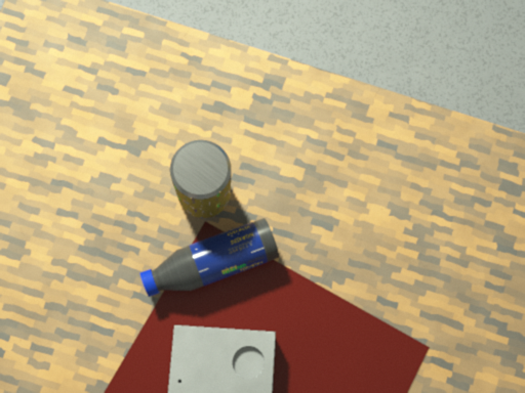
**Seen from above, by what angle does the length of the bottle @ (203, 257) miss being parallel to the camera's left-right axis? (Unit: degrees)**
21 deg

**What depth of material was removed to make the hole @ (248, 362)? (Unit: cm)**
0.7 cm

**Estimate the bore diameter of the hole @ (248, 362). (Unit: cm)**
3.7 cm

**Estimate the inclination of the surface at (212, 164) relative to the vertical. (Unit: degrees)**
90 deg

